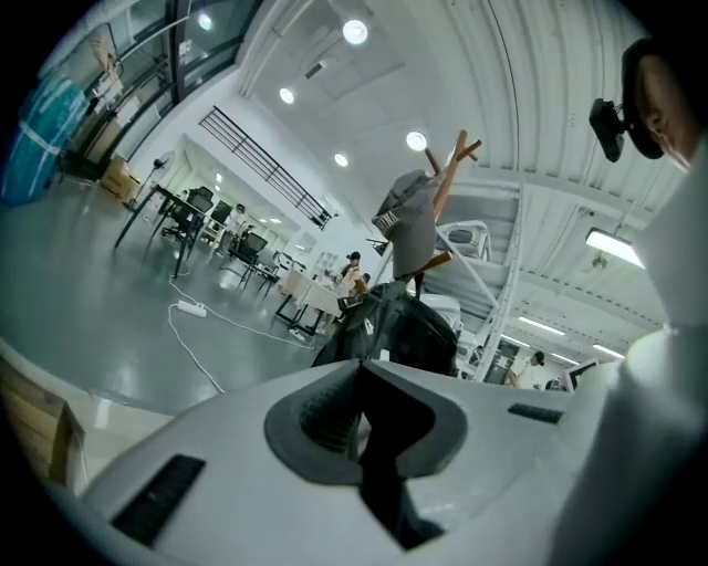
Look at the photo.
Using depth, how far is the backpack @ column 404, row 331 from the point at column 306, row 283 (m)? 1.59
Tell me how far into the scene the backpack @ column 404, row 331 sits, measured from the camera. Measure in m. 0.26
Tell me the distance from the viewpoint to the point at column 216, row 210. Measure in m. 2.28
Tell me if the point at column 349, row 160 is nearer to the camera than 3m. No
